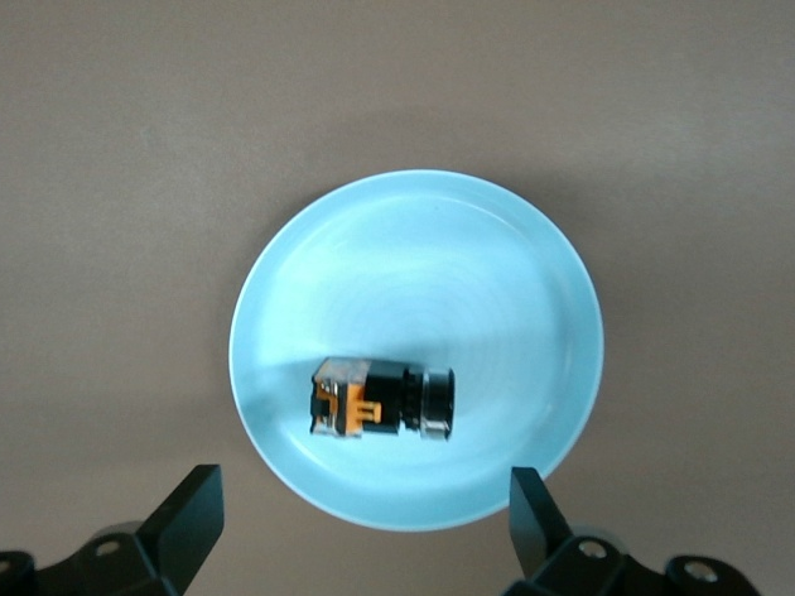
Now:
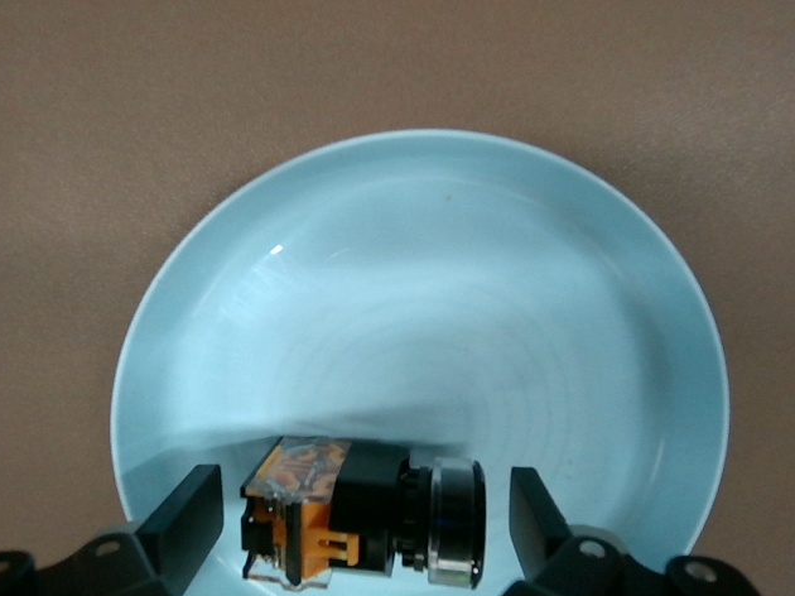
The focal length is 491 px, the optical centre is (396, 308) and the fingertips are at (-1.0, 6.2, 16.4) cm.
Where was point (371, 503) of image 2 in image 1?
[388, 387]
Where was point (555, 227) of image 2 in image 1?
[501, 228]
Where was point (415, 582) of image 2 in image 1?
[412, 438]
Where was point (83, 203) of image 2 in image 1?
[209, 206]
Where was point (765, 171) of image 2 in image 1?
[631, 196]
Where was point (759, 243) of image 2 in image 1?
[628, 240]
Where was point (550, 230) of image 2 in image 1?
[498, 230]
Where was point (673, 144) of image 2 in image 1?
[575, 178]
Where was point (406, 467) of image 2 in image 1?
[407, 372]
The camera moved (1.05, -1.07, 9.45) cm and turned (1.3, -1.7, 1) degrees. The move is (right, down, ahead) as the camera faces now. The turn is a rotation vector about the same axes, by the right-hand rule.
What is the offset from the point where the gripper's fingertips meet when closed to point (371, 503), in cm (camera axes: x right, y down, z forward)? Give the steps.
In image 1: (388, 387)
Lens distortion: small
With the camera's turn undone = (388, 387) rotated by (-1.3, 1.7, -1) degrees = (404, 398)
Parallax in y = 398 - 503 = -105 px
Pixels from centre = 398 - 308 = 90 px
Depth = (focal length × move down - pixels from centre × move ahead) / parallax = (491 × (-1.07) - 90 × 9.45) / (-105) = (-525.37 - 850.5) / (-105) = -1375.87 / (-105) = 13.1 cm
Right of the camera = (x - centre x) × depth / focal length = (371 - 396) × 13.1 / 491 = -0.7 cm
Down from the camera = (y - centre y) × depth / focal length = (503 - 308) × 13.1 / 491 = 5.2 cm
From the fingertips = (right, down, depth) - fingertips = (-0.7, 5.2, 13.1) - (-1.0, 6.2, 16.4) = (0.3, -1.0, -3.3) cm
Between the fingers? maybe
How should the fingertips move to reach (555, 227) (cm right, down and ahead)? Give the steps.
In image 1: (501, 228)
Lens distortion: small
With the camera's turn undone = (501, 228) rotated by (-1.3, 1.7, -1) degrees = (515, 237)
Parallax in x = 515 - 555 = -40 px
Pixels from centre = 515 - 396 = 119 px
Depth = (focal length × move right - pixels from centre × move ahead) / parallax = (491 × 1.05 - 119 × 9.45) / (-40) = (515.55 - 1124.55) / (-40) = -609 / (-40) = 15.2 cm
Right of the camera = (x - centre x) × depth / focal length = (555 - 396) × 15.2 / 491 = 4.9 cm
Down from the camera = (y - centre y) × depth / focal length = (227 - 308) × 15.2 / 491 = -2.5 cm
From the fingertips = (right, down, depth) - fingertips = (4.9, -2.5, 15.2) - (-1.0, 6.2, 16.4) = (5.9, -8.7, -1.2) cm
Between the fingers? no
